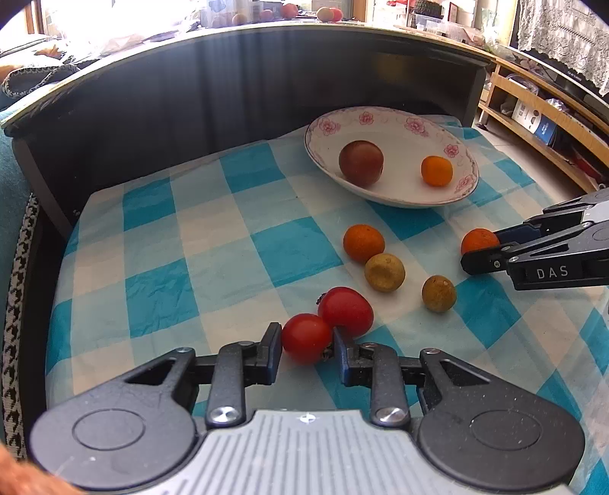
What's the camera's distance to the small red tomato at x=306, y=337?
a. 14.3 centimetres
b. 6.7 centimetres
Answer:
a
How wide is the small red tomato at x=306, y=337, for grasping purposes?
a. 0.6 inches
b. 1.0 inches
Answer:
b
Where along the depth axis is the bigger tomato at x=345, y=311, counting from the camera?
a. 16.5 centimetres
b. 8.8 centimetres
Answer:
a
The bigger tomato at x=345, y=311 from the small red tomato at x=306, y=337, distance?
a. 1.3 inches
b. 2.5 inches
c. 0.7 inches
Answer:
a
